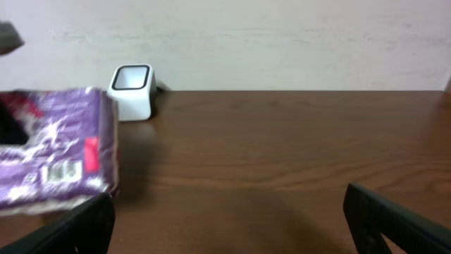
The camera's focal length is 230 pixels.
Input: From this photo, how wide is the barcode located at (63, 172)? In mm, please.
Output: 20 millimetres
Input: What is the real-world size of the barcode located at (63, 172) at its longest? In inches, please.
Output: 1.4 inches
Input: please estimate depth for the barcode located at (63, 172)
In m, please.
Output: 0.227 metres
